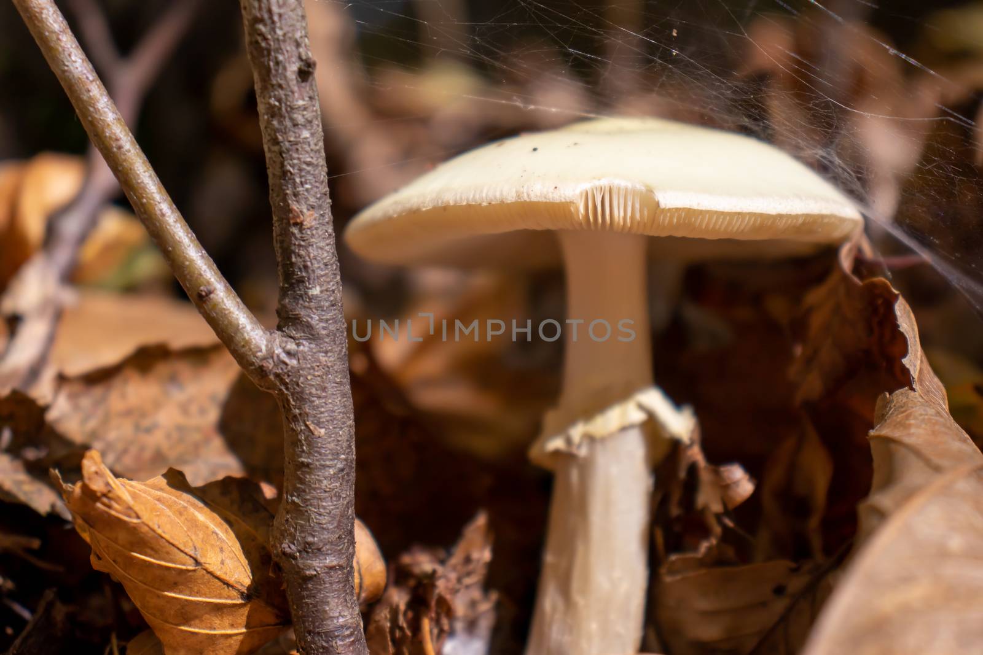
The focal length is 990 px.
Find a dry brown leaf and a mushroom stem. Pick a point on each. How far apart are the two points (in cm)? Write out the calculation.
Dry brown leaf: pixel (165, 417), depth: about 16.9 cm
Mushroom stem: pixel (604, 317), depth: about 15.5 cm
Offset across the image: about 7.5 cm
Depth offset = 16.9 - 15.5 = 1.4 cm
Straight-line distance = sqrt(offset across the image^2 + depth offset^2) = sqrt(7.5^2 + 1.4^2) = 7.6 cm
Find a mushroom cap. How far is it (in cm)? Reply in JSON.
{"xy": [604, 196], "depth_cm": 12.6}
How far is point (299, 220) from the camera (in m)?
0.11
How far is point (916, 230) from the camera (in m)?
0.15
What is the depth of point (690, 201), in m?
0.12
